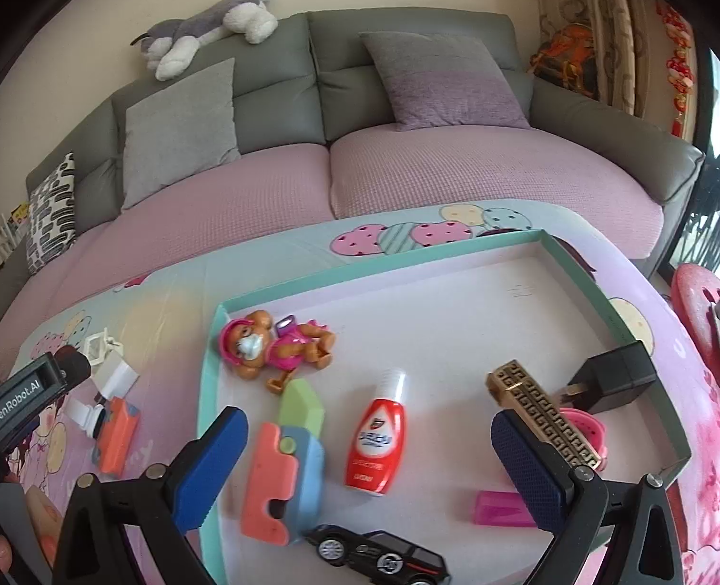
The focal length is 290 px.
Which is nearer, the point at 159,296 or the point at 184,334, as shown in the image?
the point at 184,334

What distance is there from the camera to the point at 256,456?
0.14m

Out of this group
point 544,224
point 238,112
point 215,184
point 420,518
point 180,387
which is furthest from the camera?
point 238,112

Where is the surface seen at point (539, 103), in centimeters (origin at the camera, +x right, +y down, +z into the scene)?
(61.6, -69.0, 73.1)

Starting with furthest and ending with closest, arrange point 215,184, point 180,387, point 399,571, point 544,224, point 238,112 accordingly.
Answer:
point 238,112 > point 215,184 > point 544,224 > point 180,387 > point 399,571

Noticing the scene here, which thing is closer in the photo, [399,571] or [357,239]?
[399,571]

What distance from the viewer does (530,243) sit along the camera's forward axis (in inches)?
9.24

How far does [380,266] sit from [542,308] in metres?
0.14

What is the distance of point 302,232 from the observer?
340 mm

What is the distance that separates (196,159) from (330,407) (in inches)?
30.35

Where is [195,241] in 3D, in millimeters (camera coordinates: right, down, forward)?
(-259, -85, 406)

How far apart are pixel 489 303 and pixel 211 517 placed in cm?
24.2

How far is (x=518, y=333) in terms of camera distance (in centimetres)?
19.1

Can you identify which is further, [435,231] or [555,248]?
[435,231]

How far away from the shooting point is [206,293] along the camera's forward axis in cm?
28.2

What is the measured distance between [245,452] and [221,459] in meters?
0.10

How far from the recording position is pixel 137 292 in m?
0.32

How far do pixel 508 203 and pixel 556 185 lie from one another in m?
0.19

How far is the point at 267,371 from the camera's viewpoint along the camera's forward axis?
0.20 m

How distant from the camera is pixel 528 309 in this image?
0.671 ft

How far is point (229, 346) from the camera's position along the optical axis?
18.7 centimetres

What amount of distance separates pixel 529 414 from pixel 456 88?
803mm

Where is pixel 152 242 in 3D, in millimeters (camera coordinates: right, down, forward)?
(-380, -102, 436)
